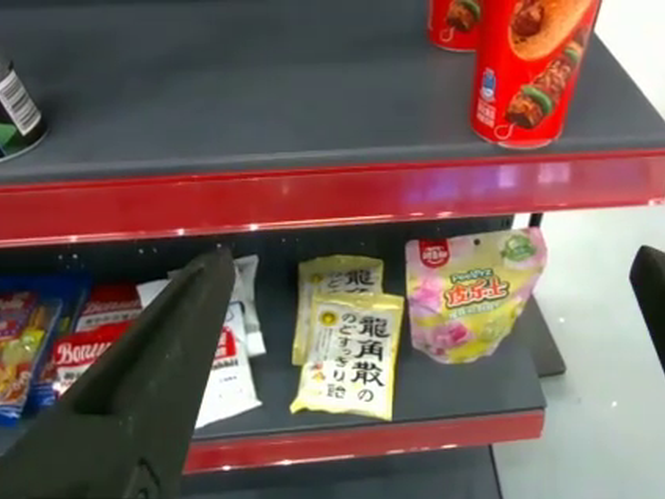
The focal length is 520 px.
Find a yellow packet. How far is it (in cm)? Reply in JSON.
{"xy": [348, 371], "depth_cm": 69.9}
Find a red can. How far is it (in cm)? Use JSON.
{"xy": [449, 29], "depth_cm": 43.9}
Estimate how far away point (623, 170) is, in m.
0.36
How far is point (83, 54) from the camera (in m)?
0.46
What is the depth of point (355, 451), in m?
0.70
